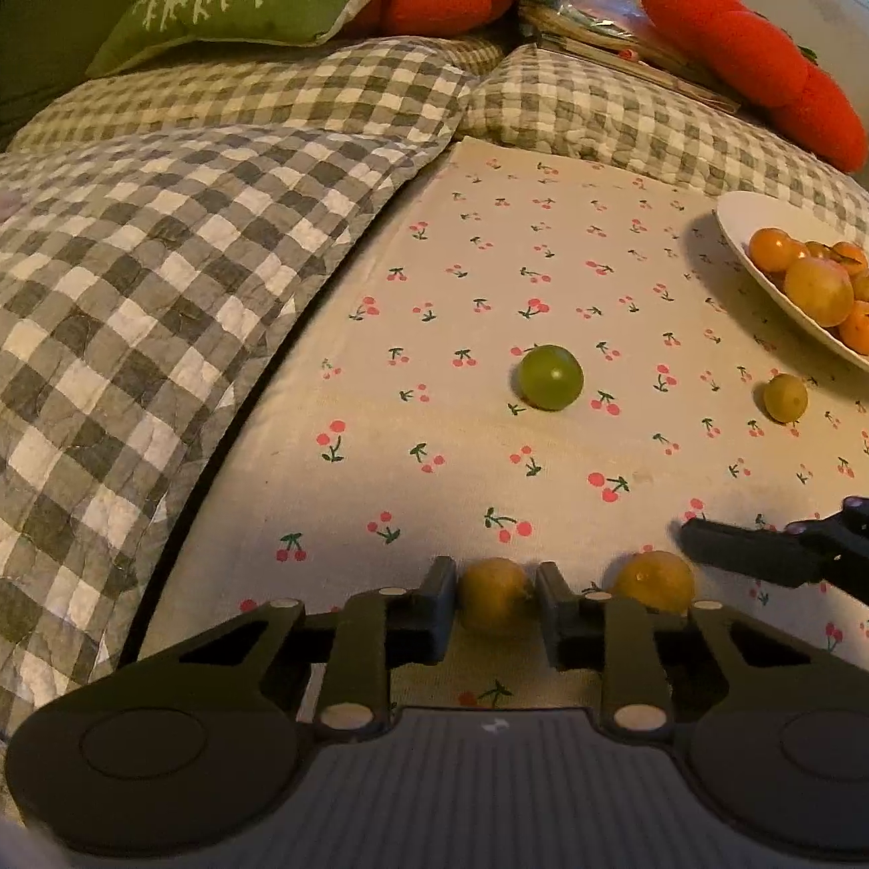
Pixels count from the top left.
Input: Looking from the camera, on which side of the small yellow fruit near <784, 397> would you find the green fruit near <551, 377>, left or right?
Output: left
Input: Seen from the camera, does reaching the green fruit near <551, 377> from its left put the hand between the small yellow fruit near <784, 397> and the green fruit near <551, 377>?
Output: no
